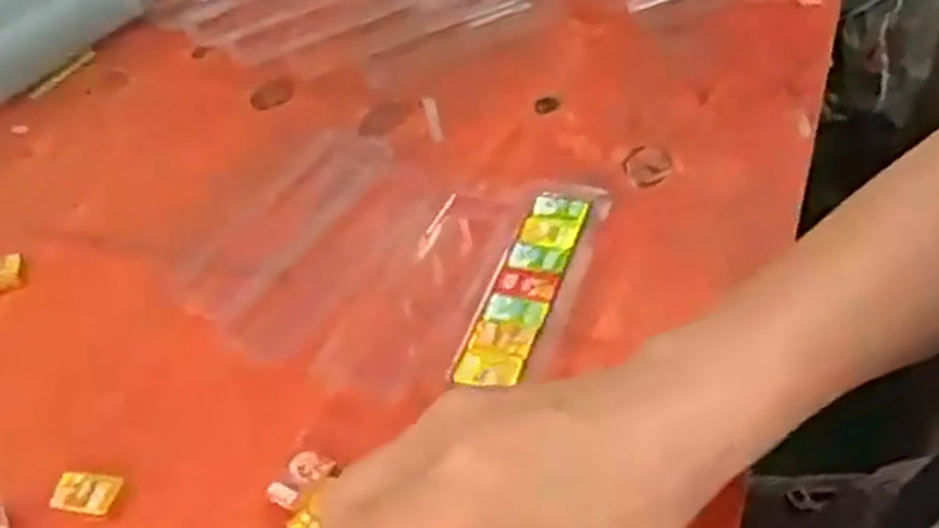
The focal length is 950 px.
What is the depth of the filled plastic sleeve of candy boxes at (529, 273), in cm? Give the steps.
Edges: (581, 186), (490, 386)
Real span ≈ 10.0 cm
Span in pixels = √((581 - 490)² + (386 - 186)²) = 220 px
Distance = focal length × real span / span in pixels = 950 × 10.0 / 220 = 43.2 cm
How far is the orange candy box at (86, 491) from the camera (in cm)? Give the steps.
Edges: (54, 488), (117, 498)
Real span ≈ 2.5 cm
Span in pixels = √((117 - 54)² + (498 - 488)²) = 64 px
Distance = focal length × real span / span in pixels = 950 × 2.5 / 64 = 37.1 cm
